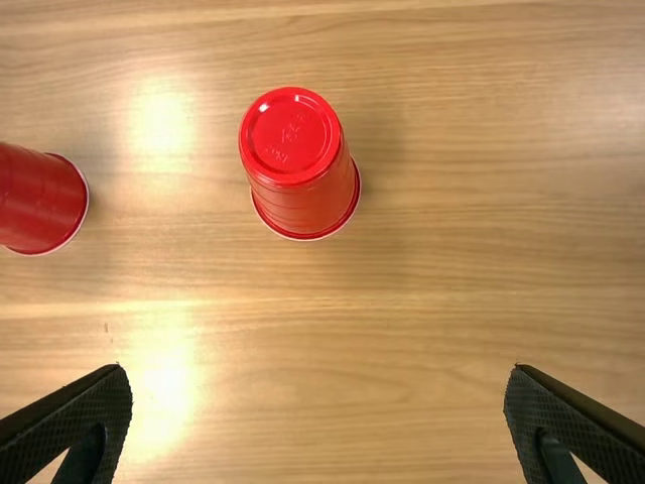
**Question:** What distance is the point at (574, 354) from the camera at (centimetres)? Answer in JSON.
**Answer:** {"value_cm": 31.6}

**Question:** If you stretched a string from the point at (200, 401) straight to the point at (448, 446), how long would it be (centimetres)? Answer in JSON.
**Answer:** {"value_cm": 20.7}

**Question:** From this vantage point, how far off is the point at (200, 401) (centimetres)? Answer in JSON.
**Answer:** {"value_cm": 32.7}

